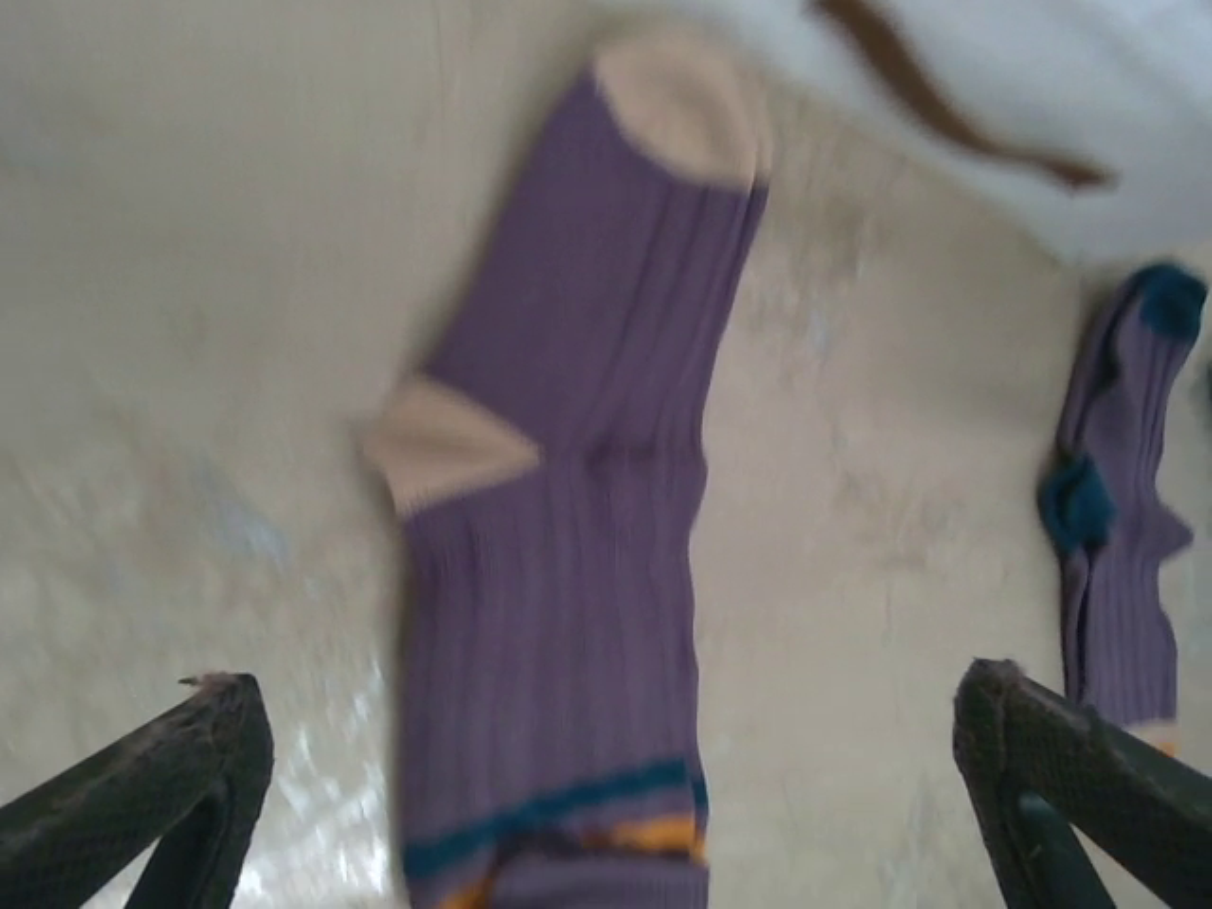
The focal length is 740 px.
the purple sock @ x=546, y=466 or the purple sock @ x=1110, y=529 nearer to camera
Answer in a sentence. Comparing how far the purple sock @ x=546, y=466 and the purple sock @ x=1110, y=529 are from the camera, the nearer is the purple sock @ x=546, y=466.
